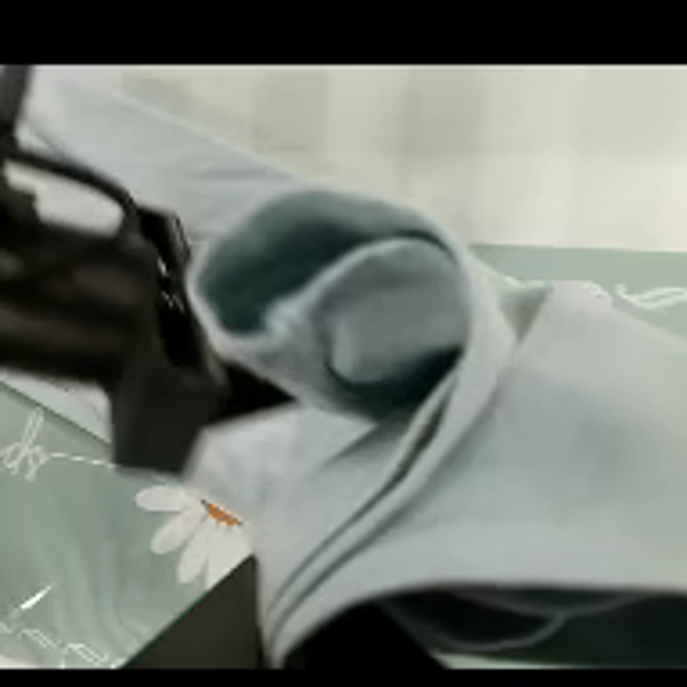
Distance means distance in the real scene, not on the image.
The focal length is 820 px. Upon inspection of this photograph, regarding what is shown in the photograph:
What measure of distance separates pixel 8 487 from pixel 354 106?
0.310 metres

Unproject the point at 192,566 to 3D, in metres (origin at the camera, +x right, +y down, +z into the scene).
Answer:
(-0.086, 0.127, 0.456)

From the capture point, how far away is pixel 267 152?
17.50 inches

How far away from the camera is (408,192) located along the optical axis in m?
0.420

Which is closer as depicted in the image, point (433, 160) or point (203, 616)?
point (203, 616)

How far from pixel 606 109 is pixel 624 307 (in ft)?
0.289

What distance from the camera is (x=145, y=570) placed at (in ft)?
1.534

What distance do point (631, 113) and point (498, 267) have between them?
85 mm

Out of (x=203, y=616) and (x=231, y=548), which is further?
(x=231, y=548)

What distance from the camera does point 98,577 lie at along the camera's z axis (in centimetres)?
47.9

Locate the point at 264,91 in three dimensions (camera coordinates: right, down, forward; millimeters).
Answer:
(-42, -132, 444)

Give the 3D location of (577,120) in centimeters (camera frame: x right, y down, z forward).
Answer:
(10.5, -10.0, 39.4)

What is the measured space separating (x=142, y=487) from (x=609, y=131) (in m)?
0.305

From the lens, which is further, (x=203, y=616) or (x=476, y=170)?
(x=476, y=170)

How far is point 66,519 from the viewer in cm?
48.7

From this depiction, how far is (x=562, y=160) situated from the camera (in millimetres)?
395

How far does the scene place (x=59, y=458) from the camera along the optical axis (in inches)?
19.23

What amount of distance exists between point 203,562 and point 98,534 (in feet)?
0.241

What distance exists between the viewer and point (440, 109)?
41.4 cm

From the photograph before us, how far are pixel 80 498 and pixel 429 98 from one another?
29.9 centimetres

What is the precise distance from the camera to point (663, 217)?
380 mm
